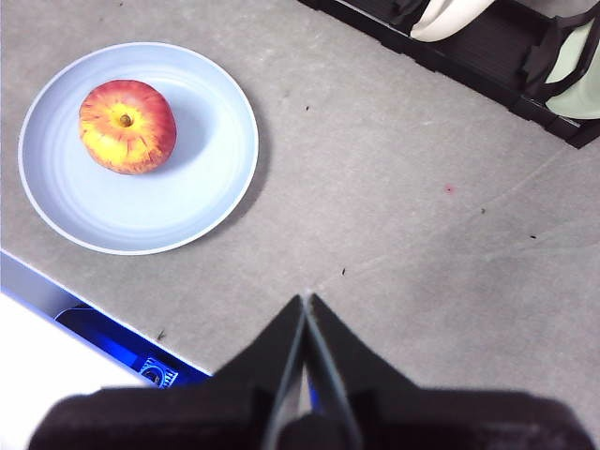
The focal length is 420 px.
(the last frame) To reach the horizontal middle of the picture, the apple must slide right.
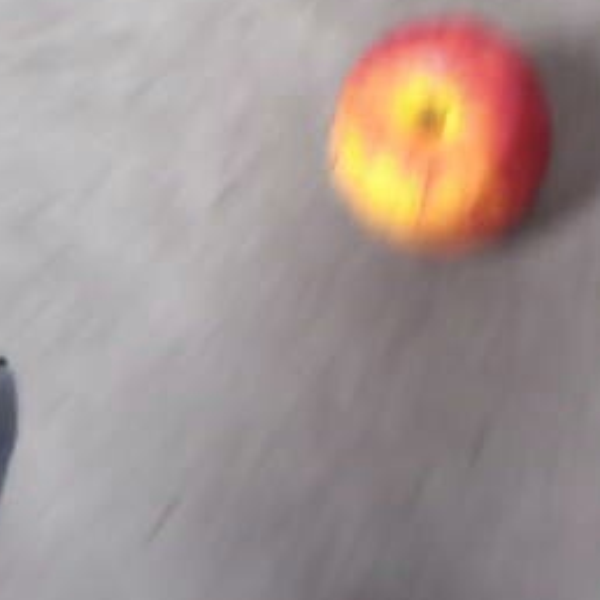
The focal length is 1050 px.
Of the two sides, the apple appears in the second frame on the right.
